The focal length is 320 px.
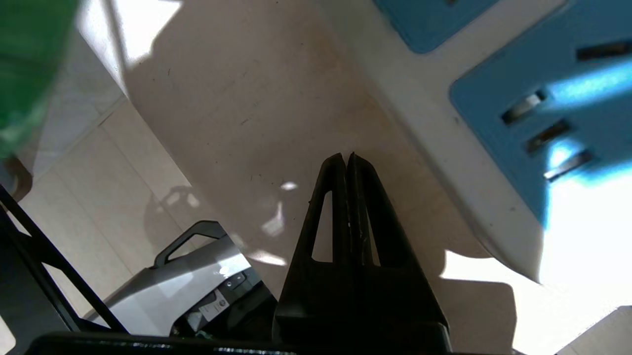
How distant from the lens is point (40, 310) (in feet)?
0.761
